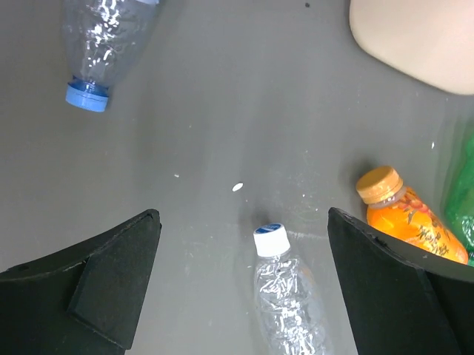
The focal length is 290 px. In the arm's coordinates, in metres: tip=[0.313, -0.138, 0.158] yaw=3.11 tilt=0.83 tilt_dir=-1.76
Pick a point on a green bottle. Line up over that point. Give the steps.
Green bottle: pixel (460, 206)
Where the gripper would land: (220, 189)
Offset right in the picture: about 0.251 m
Offset up in the picture: about -0.020 m
Picture right, in the arm's axes = (cos(yaw), sin(yaw)) = (cos(3.11), sin(3.11)) = (-1.000, 0.032)
Picture up, in the arm's axes = (-sin(yaw), cos(yaw)) = (-0.032, -1.000)
Move = offset right * picture right + offset up * picture up = 0.251 * (-1.000, 0.032) + (-0.020) * (-0.032, -1.000) = (-0.250, 0.028) m
Target = tip + move = (0.313, -0.138) + (-0.250, 0.028) = (0.063, -0.110) m
Distance to move = sqrt((-0.250)^2 + 0.028^2) = 0.252 m
Lined up to begin with (within 0.02 m)? 0.252 >= 0.02, so no
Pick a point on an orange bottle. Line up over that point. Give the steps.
Orange bottle: pixel (397, 212)
Where the gripper would land: (220, 189)
Offset right in the picture: about 0.159 m
Offset up in the picture: about -0.020 m
Picture right, in the arm's axes = (cos(yaw), sin(yaw)) = (cos(3.11), sin(3.11)) = (-1.000, 0.032)
Picture up, in the arm's axes = (-sin(yaw), cos(yaw)) = (-0.032, -1.000)
Move = offset right * picture right + offset up * picture up = 0.159 * (-1.000, 0.032) + (-0.020) * (-0.032, -1.000) = (-0.158, 0.025) m
Target = tip + move = (0.313, -0.138) + (-0.158, 0.025) = (0.155, -0.113) m
Distance to move = sqrt((-0.158)^2 + 0.025^2) = 0.160 m
Lined up to begin with (within 0.02 m)? 0.160 >= 0.02, so no
